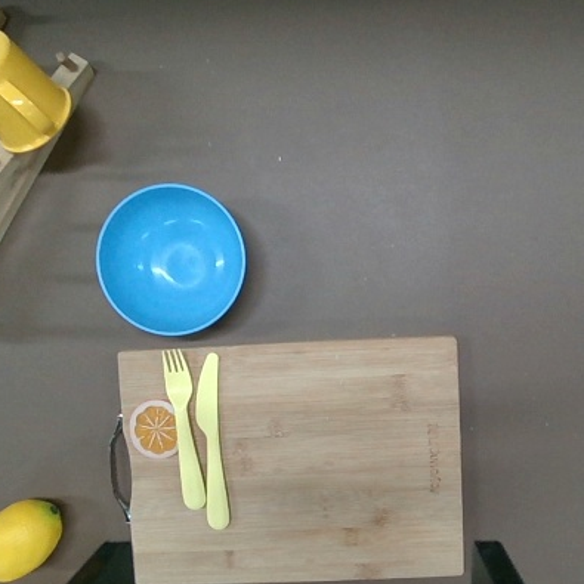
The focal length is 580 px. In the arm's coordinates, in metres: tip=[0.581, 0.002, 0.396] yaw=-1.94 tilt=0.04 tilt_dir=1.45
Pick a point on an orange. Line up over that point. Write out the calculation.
Orange: at (153, 430)
Going straight down, the gripper lands at: (344, 363)
Offset right in the image ≈ -0.188 m
Offset up in the image ≈ -0.063 m
Image right, in the arm's axes = (cos(yaw), sin(yaw)) = (cos(-1.94), sin(-1.94)) = (-0.361, -0.933)
Image up, in the arm's axes = (-sin(yaw), cos(yaw)) = (0.933, -0.361)
Move = offset right × image right + offset up × image up = -0.188 × (-0.361, -0.933) + (-0.063) × (0.933, -0.361) = (0.009, 0.198) m
Target = tip + move = (0.581, 0.002) + (0.009, 0.198) = (0.590, 0.200) m
Length of the move = √(0.009² + 0.198²) = 0.198 m
Lined up to begin with (within 0.02 m)? 0.198 ≥ 0.02, so no
